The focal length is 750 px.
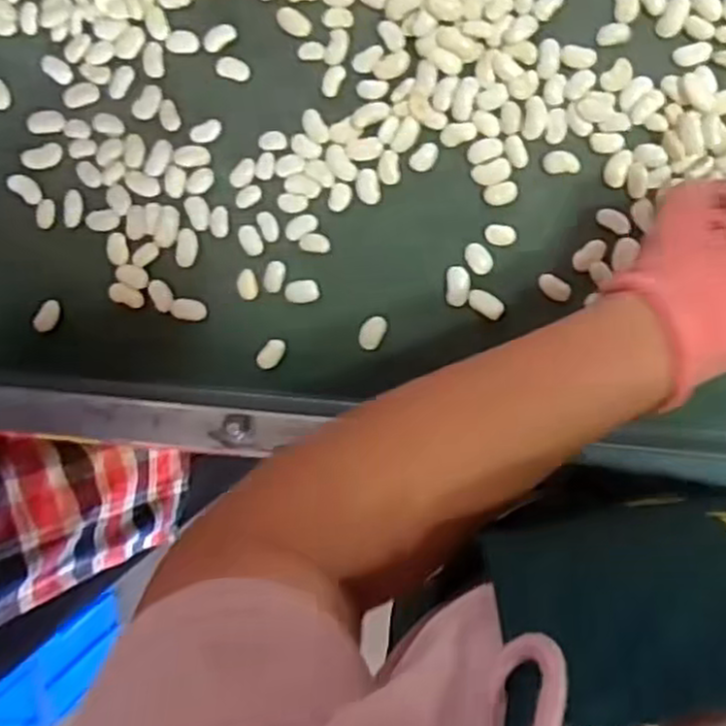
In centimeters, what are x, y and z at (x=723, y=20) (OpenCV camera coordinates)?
(20.7, -19.7, 39.2)

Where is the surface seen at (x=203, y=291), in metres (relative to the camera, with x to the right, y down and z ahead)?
(-0.097, -0.048, 0.505)

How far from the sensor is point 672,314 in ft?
1.067

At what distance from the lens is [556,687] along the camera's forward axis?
0.199 m

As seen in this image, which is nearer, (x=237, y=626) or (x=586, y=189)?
(x=237, y=626)

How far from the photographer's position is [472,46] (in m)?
0.436

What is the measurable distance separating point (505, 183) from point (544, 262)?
5.3 centimetres

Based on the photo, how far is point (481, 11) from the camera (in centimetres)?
42.6

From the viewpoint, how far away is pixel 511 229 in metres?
0.446

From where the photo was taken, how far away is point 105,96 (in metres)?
0.509

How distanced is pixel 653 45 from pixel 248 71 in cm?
25.0

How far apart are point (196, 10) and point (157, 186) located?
11.4 cm

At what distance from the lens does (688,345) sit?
0.325 metres

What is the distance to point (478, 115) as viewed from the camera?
1.447 feet

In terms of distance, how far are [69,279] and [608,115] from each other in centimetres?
35.7

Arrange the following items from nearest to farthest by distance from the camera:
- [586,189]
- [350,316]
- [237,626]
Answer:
[237,626] → [586,189] → [350,316]

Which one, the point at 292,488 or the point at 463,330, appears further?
the point at 463,330

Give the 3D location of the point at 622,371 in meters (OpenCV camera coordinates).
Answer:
(0.119, 0.003, 0.330)

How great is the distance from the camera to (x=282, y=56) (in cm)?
47.3

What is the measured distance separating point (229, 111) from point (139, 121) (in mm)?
62

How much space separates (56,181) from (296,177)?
6.41 inches

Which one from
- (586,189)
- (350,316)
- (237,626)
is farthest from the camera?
(350,316)

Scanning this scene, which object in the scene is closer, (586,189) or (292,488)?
(292,488)
